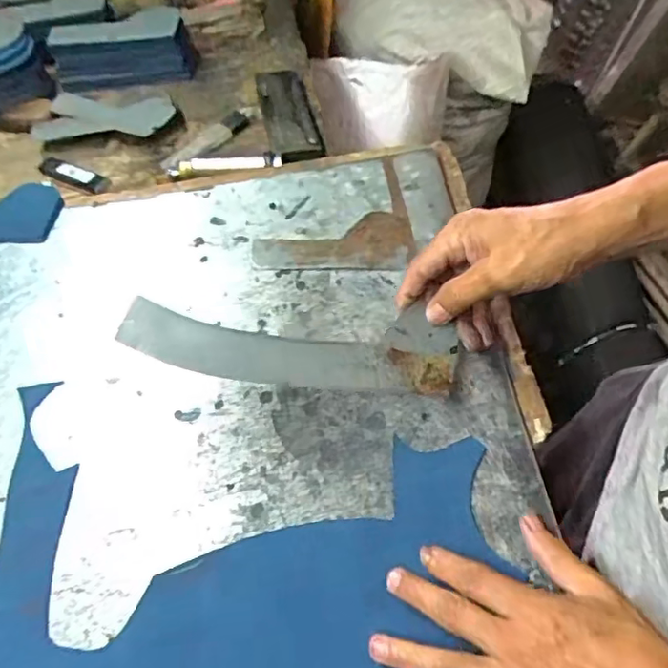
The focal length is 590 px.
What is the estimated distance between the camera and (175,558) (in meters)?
0.390

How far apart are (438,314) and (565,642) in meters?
0.212

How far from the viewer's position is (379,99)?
92.7 centimetres

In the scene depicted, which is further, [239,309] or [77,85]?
[77,85]

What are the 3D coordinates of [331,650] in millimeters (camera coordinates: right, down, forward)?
(-1, 194, 361)

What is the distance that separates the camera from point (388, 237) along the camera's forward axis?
521 millimetres

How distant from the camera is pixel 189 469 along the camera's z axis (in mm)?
425

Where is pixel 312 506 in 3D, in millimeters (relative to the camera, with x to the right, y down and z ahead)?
(-15, 119, 406)

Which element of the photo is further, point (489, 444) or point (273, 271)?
point (273, 271)

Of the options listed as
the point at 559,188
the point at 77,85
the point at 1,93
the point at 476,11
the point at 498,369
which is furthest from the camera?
the point at 559,188

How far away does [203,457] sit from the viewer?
0.429m

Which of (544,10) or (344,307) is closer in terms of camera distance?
(344,307)

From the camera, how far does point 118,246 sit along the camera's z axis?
54.4cm

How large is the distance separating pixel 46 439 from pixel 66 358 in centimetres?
7.1

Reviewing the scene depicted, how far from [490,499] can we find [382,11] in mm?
1013

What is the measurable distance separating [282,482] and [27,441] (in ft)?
0.646

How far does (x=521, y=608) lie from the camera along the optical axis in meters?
0.316

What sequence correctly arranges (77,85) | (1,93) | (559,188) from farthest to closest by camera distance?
(559,188) > (77,85) > (1,93)

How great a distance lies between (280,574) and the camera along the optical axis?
38.3cm

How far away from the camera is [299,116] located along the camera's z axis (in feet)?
2.144

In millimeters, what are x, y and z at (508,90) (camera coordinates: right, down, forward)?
(323, -452, 1087)

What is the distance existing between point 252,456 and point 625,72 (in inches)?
64.84

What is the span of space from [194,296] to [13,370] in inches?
6.07
